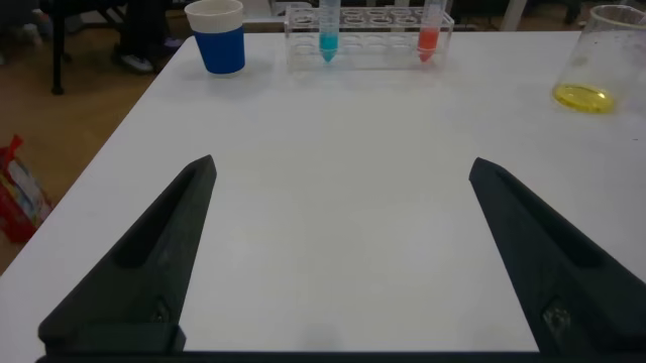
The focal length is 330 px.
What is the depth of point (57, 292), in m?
0.239
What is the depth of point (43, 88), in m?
1.961
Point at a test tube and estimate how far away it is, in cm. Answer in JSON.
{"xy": [328, 53], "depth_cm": 47.8}
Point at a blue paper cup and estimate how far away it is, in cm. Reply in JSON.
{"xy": [216, 16], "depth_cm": 41.2}
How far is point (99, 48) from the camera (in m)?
2.409
